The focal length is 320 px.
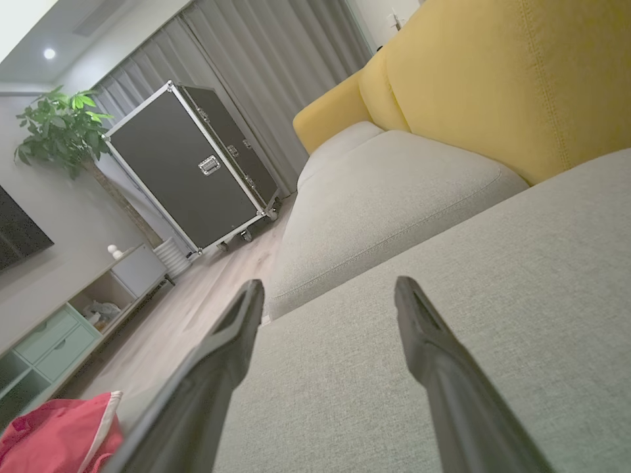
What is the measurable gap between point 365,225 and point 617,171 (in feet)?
1.265

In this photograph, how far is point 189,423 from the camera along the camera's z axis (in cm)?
6.7

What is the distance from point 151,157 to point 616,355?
285.6 centimetres

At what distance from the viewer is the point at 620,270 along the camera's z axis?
22.9 cm

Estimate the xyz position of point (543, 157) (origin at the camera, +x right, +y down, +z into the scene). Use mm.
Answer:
(376, -131, 529)

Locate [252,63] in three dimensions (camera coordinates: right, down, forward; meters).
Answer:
(-0.609, -1.685, 3.307)

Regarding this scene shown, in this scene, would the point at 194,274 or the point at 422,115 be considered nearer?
the point at 422,115

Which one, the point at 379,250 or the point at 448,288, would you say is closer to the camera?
the point at 448,288

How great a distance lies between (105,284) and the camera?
254.4 cm

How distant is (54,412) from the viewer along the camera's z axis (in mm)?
405

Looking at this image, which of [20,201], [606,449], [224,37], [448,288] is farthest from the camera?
[224,37]

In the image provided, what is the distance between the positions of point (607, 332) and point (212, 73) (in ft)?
12.352

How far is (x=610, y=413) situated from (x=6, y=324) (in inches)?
112.59

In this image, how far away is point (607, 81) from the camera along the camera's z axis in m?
0.442

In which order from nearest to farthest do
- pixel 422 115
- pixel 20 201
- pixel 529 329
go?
pixel 529 329
pixel 422 115
pixel 20 201

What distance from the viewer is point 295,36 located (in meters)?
3.214

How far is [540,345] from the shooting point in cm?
21.5

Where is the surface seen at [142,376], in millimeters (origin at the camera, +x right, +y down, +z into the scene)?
(-880, 712, 1615)

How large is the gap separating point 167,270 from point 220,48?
2.187 metres

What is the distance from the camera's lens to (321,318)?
15.66 inches

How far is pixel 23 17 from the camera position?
2.361 metres

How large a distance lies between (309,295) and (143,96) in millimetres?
3650

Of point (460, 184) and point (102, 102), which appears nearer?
point (460, 184)
